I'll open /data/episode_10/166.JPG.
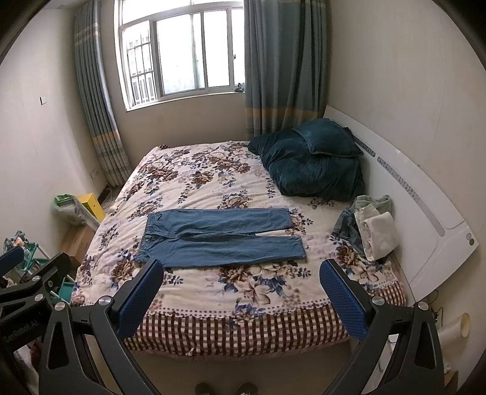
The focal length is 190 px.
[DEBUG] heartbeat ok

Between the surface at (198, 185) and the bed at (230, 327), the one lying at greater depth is the surface at (198, 185).
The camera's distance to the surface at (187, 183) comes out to 1.42m.
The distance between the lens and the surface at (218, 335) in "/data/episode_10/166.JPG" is 0.63m.
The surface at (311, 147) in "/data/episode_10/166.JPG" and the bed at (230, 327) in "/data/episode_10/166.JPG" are 1.23m apart.
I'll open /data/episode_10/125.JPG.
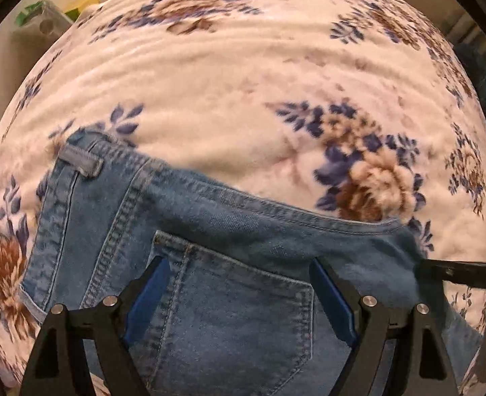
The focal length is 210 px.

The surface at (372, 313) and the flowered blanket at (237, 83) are 0.20m apart.
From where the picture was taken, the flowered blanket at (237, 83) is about 0.17m away.
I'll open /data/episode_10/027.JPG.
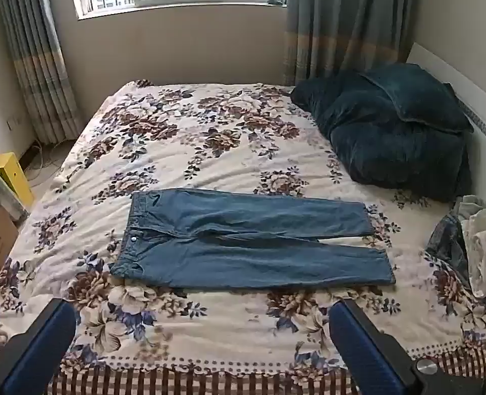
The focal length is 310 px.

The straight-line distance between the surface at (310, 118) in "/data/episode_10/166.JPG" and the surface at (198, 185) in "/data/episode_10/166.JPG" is 1.47m.
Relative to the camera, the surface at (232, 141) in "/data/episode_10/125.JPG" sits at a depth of 0.16m.
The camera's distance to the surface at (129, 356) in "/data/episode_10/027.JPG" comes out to 0.71m.
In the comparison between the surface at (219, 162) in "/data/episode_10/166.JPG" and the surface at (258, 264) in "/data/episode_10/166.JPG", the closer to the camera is the surface at (258, 264) in "/data/episode_10/166.JPG".
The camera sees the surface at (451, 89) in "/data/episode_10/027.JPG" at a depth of 1.39m.
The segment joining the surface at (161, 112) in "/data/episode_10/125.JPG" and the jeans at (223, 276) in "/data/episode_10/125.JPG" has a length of 0.14m.
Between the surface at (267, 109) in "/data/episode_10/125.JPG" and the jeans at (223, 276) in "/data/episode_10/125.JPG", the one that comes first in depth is the jeans at (223, 276) in "/data/episode_10/125.JPG".
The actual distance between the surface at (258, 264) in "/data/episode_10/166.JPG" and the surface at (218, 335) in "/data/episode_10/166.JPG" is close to 0.40m.
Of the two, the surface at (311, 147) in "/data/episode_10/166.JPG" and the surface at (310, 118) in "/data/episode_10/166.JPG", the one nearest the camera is the surface at (311, 147) in "/data/episode_10/166.JPG".
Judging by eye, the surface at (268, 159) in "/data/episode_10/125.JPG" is 0.16m from the camera.
